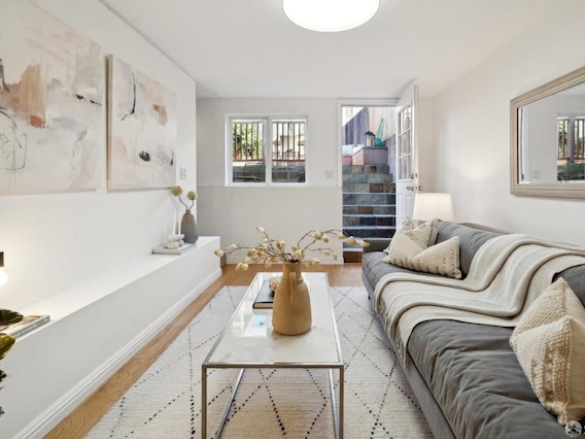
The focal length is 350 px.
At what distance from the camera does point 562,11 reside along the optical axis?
89.3 inches

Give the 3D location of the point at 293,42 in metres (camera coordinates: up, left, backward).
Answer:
(1.57, -0.01, -3.07)

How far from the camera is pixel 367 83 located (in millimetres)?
4242

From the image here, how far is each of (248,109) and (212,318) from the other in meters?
3.26

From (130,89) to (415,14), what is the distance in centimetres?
224

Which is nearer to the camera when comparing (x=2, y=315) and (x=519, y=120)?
(x=2, y=315)

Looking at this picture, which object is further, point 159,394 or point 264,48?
point 264,48

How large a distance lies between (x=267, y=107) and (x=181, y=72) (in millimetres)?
1508

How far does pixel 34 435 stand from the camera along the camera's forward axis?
59.1 inches

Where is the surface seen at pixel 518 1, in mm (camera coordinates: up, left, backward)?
(1495, -1553, -2322)

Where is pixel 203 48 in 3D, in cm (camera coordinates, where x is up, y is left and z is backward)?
(159, 83, -326)

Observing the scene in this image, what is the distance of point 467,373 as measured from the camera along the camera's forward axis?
122 centimetres

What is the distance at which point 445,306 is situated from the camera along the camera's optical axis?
1.81 m

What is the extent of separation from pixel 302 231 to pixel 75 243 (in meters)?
3.27

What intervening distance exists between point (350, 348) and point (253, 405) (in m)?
0.82

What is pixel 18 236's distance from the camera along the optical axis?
180 cm

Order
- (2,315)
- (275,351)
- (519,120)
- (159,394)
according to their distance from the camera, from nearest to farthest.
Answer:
(2,315)
(275,351)
(159,394)
(519,120)

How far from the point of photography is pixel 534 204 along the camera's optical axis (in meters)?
2.61

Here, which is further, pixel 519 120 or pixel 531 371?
pixel 519 120

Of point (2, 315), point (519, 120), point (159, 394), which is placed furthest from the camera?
point (519, 120)

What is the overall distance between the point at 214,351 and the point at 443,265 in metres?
1.81

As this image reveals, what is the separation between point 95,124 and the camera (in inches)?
92.4

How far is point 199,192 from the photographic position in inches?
206
